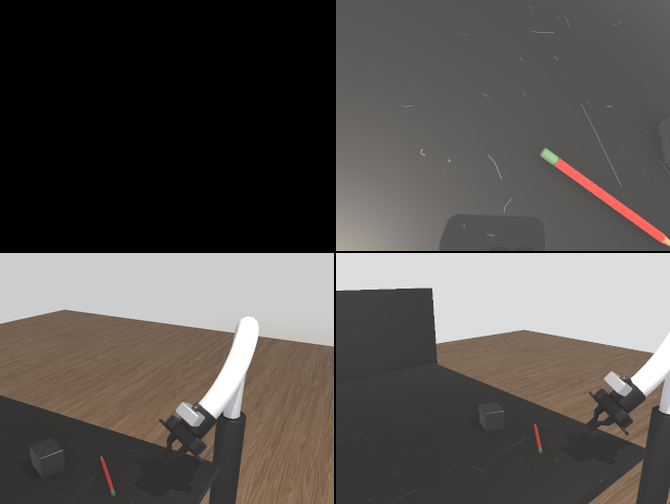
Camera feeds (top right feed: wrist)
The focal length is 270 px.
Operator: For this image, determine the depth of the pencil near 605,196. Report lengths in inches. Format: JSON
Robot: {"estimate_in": 8.9}
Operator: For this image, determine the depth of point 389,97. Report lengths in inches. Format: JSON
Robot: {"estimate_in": 8.1}
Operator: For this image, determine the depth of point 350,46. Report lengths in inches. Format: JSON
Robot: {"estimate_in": 8.5}
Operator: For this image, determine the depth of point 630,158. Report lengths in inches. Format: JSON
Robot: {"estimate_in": 10.8}
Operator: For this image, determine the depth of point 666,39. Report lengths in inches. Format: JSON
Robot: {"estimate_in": 17.5}
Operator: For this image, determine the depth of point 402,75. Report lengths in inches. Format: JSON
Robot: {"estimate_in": 8.7}
